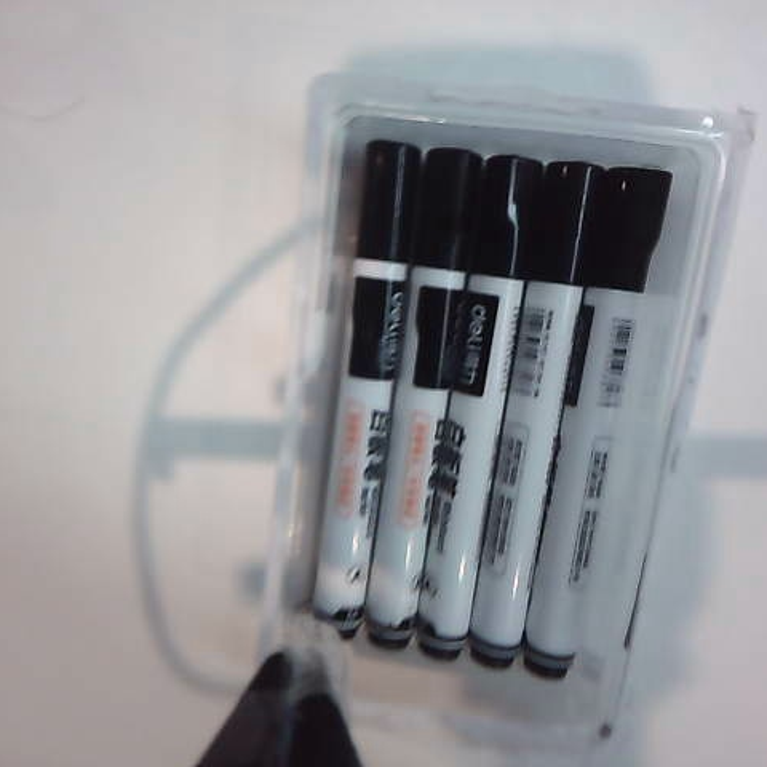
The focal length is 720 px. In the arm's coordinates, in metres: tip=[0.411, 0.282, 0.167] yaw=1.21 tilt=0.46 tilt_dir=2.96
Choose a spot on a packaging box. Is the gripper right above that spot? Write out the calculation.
Packaging box: at (737, 144)
Spot straight below the gripper: (371, 476)
Offset right in the image ≈ 0.096 m
Offset up in the image ≈ 0.093 m
Image right, in the arm's axes = (cos(yaw), sin(yaw)) = (cos(1.21), sin(1.21)) = (0.353, 0.936)
Image up, in the arm's axes = (-sin(yaw), cos(yaw)) = (-0.936, 0.353)
Move = offset right × image right + offset up × image up = 0.096 × (0.353, 0.936) + 0.093 × (-0.936, 0.353) = (-0.053, 0.123) m
Target = tip + move = (0.411, 0.282) + (-0.053, 0.123) = (0.358, 0.405) m
Length of the move = √((-0.053)² + 0.123²) = 0.134 m
Lined up (within 0.02 m)? 0.134 ≥ 0.02, so no
